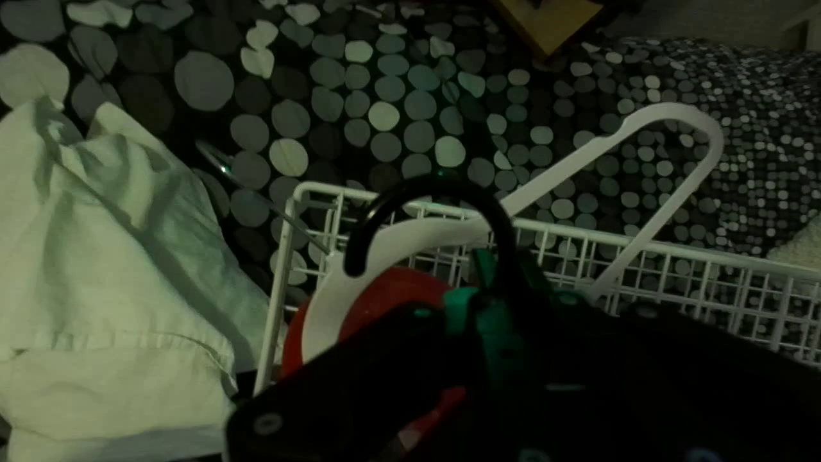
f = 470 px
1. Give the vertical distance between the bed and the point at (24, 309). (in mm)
243
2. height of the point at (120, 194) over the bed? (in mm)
142
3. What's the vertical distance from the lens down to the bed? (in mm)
646
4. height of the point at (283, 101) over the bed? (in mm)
0
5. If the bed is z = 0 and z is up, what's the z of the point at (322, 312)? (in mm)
398
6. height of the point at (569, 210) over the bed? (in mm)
0
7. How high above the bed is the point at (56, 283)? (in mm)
236
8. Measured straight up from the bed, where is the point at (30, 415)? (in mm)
257
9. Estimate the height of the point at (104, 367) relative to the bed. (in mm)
249
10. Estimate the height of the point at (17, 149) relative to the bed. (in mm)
182
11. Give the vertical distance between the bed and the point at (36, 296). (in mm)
242
